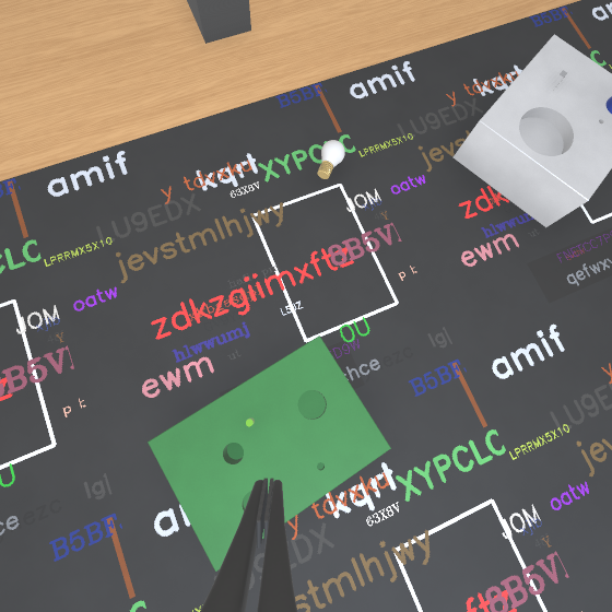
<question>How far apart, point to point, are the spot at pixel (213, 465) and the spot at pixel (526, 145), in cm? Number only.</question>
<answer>35.2</answer>
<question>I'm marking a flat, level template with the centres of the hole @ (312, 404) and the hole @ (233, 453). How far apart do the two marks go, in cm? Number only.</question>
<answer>6.1</answer>
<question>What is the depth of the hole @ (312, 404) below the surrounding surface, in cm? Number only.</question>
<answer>0.6</answer>
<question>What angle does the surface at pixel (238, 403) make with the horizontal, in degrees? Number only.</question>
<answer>0</answer>
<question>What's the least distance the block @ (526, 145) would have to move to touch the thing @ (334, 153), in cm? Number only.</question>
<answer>11.0</answer>
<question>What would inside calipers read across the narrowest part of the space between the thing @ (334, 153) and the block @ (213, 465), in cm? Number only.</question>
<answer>15.4</answer>
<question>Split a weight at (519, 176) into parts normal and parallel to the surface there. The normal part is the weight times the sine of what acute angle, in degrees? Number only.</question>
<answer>0</answer>
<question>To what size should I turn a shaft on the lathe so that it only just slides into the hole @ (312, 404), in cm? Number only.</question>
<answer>2.0</answer>
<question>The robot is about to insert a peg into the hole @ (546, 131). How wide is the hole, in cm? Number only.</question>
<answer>4.8</answer>
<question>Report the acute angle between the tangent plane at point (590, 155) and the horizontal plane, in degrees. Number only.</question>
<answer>0</answer>
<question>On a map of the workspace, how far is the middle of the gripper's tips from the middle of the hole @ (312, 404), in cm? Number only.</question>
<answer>3.2</answer>
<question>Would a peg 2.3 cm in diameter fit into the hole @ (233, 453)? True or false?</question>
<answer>False</answer>
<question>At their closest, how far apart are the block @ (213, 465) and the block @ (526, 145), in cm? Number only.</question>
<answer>23.2</answer>
